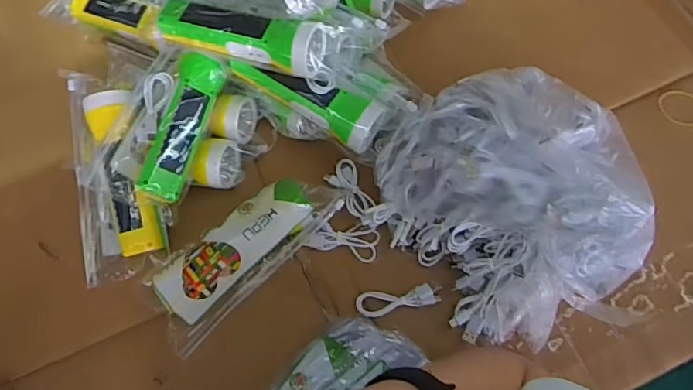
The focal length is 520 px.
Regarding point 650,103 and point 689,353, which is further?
point 650,103

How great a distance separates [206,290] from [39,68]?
1.280 ft

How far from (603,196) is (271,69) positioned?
0.323 metres

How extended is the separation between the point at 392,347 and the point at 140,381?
0.244 metres

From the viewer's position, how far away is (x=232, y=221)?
51.4 centimetres

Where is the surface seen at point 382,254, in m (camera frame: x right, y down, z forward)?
(0.037, 0.062, 0.536)

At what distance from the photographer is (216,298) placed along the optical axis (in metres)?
0.505

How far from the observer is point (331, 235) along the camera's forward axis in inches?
21.28

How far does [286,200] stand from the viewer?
0.519 metres

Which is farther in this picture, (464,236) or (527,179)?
(464,236)

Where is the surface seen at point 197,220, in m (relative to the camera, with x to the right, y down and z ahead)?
(-0.157, 0.027, 0.550)

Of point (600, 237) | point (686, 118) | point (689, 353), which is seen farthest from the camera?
point (686, 118)

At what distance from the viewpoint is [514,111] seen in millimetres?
453

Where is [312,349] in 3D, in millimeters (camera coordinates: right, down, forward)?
(-33, 147, 498)

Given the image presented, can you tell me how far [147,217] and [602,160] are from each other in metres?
0.436

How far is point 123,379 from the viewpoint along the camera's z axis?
1.650ft

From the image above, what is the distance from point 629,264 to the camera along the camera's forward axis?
44.8 cm

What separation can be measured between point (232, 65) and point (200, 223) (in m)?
0.170

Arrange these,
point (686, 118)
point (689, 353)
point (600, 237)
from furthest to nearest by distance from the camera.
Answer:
point (686, 118), point (689, 353), point (600, 237)

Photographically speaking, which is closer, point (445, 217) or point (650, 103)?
point (445, 217)

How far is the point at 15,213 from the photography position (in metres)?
0.580

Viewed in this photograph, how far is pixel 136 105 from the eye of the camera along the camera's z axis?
0.526 m

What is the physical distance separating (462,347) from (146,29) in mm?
474
